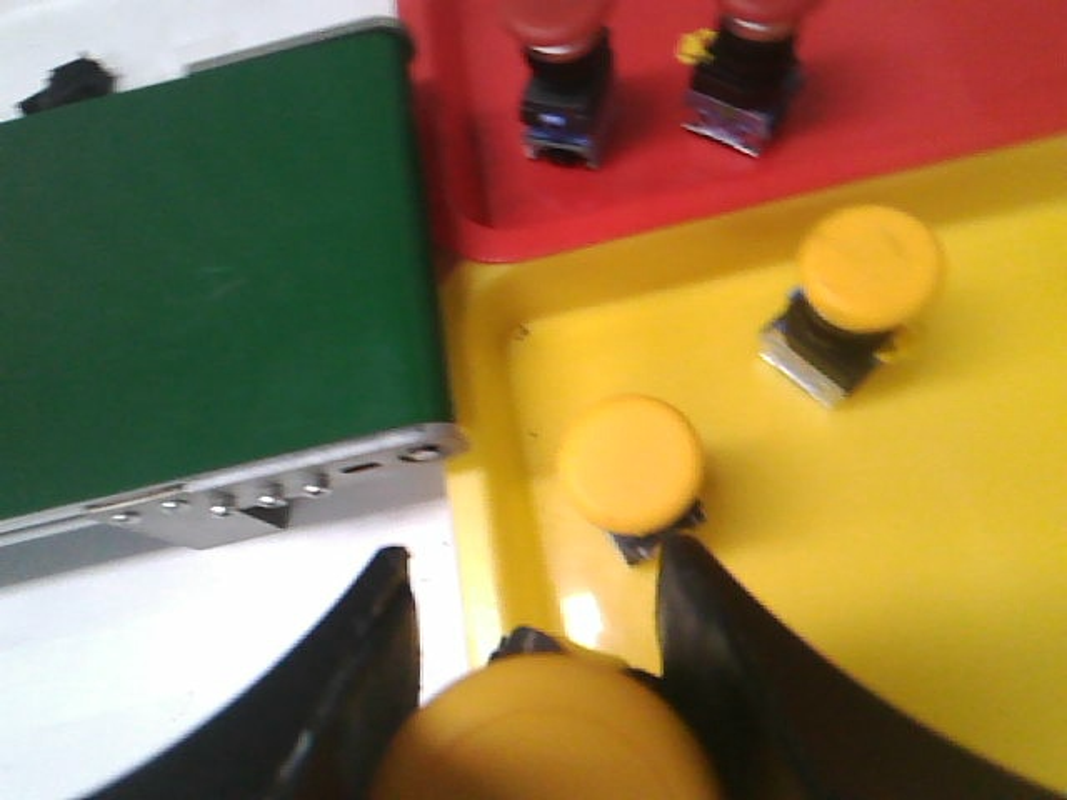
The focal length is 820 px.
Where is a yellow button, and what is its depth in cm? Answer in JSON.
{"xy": [872, 262], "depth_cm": 22.5}
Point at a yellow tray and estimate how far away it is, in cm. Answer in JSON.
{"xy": [894, 520], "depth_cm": 27.2}
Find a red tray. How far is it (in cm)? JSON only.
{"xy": [917, 82], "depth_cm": 32.5}
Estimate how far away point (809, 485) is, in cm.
28.0
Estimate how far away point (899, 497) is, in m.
0.27
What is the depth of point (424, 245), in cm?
25.9
